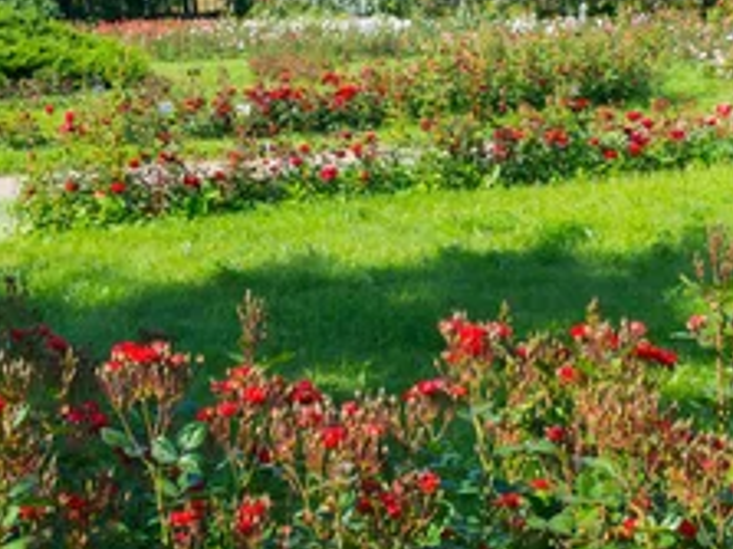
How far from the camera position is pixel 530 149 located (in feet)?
32.1

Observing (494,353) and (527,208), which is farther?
(527,208)

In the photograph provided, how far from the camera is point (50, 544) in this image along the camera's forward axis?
243 centimetres

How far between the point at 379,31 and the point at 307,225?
12.7m

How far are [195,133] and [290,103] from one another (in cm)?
87

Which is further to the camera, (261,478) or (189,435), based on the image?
(261,478)

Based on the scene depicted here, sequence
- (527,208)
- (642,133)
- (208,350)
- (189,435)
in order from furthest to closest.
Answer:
1. (642,133)
2. (527,208)
3. (208,350)
4. (189,435)

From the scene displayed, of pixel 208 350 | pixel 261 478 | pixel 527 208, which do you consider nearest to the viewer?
pixel 261 478

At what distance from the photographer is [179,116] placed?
11.4 metres

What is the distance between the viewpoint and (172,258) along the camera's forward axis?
7.17 m

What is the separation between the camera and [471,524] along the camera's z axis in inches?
105

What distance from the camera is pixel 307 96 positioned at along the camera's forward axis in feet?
39.1

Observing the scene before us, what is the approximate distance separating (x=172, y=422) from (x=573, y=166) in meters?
7.10

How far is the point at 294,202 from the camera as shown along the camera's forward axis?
29.2ft

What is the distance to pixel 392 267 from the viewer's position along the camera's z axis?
22.3ft

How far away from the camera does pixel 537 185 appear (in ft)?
31.1

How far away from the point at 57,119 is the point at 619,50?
227 inches

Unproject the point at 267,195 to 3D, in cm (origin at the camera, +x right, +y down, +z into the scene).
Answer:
(-64, -51, 895)

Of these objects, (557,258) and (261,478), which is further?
(557,258)

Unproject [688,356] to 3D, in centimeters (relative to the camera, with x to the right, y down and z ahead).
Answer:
(130, 33, 539)

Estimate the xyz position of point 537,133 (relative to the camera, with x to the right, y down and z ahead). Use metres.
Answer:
(1.24, -1.01, 9.79)

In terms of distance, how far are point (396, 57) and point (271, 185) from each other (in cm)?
922

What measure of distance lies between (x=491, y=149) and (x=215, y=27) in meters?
16.0
